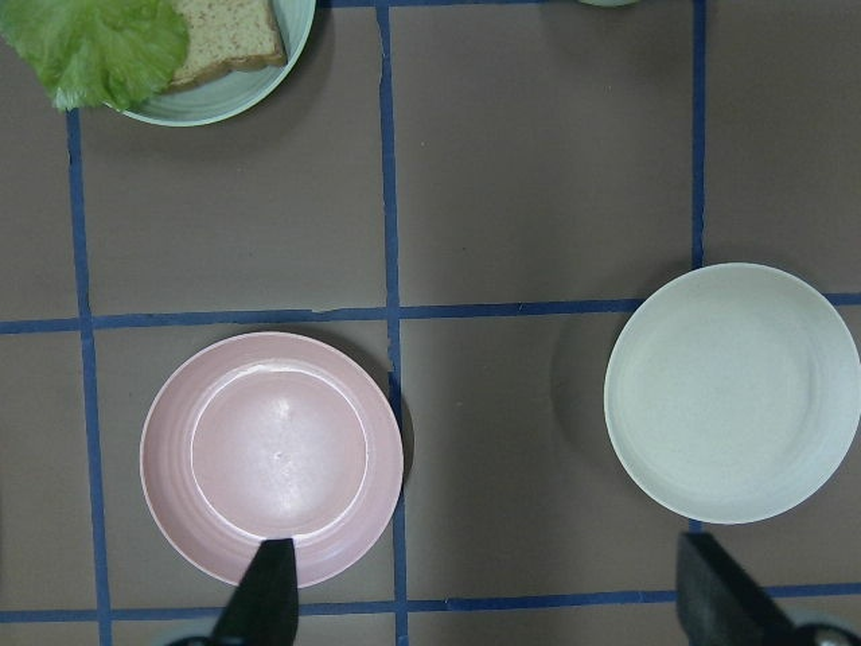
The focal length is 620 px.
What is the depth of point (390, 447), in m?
0.494
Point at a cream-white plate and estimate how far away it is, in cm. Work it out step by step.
Pixel: (733, 390)
Endpoints: (732, 263), (732, 524)
Span in pixels = 524 − 263 = 261 px
Real span ≈ 20.3 cm
Distance = focal length × real span ÷ span in pixels = 620 × 20.3 ÷ 261 = 48.2 cm
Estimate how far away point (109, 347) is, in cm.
49.9
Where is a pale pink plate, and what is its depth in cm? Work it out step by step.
Pixel: (272, 456)
Endpoints: (140, 451), (403, 465)
Span in pixels = √((403 − 140)² + (465 − 451)²) = 263 px
Real span ≈ 20.3 cm
Distance = focal length × real span ÷ span in pixels = 620 × 20.3 ÷ 263 = 47.9 cm
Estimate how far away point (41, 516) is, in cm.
50.8
